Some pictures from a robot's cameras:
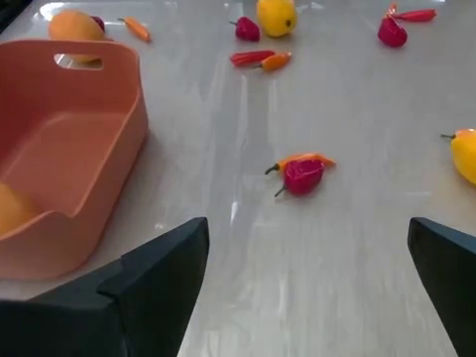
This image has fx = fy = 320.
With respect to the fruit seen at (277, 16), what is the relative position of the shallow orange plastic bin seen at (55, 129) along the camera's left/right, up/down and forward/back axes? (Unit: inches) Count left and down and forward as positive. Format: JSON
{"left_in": 8.9, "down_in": 6.3, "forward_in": -3.4}
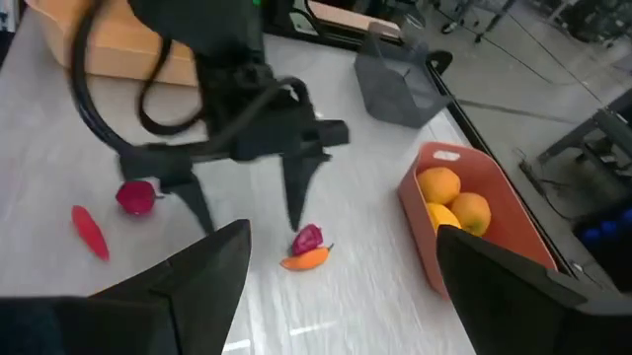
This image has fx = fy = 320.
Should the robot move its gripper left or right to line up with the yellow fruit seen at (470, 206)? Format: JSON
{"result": "right"}
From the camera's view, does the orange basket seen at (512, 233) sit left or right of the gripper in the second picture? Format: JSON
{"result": "right"}
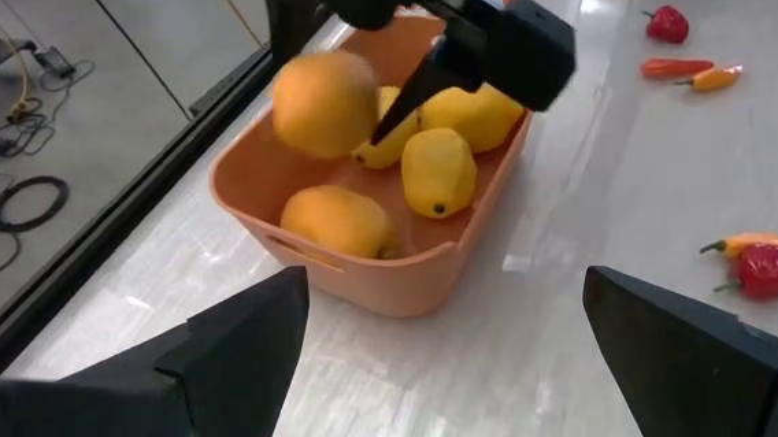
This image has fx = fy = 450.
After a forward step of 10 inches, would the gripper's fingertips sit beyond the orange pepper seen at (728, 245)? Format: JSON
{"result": true}
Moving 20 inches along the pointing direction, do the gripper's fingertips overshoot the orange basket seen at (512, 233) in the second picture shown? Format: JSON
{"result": true}
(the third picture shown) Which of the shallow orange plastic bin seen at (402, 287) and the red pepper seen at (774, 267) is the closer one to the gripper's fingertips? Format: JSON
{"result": "shallow orange plastic bin"}
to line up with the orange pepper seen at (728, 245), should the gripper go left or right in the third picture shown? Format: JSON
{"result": "right"}
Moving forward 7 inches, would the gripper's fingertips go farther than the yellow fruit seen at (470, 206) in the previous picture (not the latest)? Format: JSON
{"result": false}
